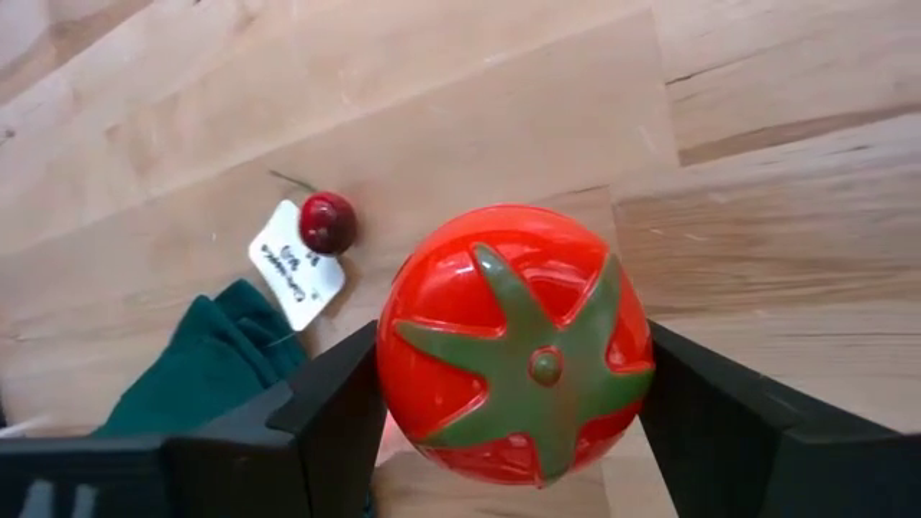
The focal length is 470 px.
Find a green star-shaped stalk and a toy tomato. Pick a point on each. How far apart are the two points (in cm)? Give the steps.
Green star-shaped stalk: pixel (557, 389), depth: about 7.8 cm
Toy tomato: pixel (515, 351), depth: about 7.7 cm
Difference in the image plane: about 0.9 cm
Depth difference = 7.8 - 7.7 = 0.1 cm
Total distance = sqrt(difference in the image plane^2 + depth difference^2) = sqrt(0.9^2 + 0.1^2) = 0.9 cm
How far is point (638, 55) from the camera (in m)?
0.14
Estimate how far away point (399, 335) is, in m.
0.08
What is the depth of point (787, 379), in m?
0.13
